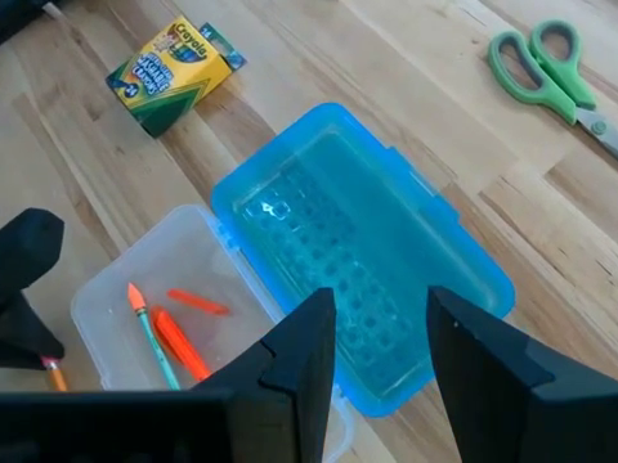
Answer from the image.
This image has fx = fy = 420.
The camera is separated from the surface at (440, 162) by 0.340m.
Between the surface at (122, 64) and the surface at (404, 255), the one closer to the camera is the surface at (404, 255).
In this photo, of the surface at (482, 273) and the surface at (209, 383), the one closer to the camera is the surface at (209, 383).
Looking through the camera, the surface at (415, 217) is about 0.328m away.
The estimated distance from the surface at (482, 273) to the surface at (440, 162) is 0.099m.
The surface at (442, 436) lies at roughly 0.281m from the camera.
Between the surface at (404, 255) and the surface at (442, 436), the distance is 0.131m.
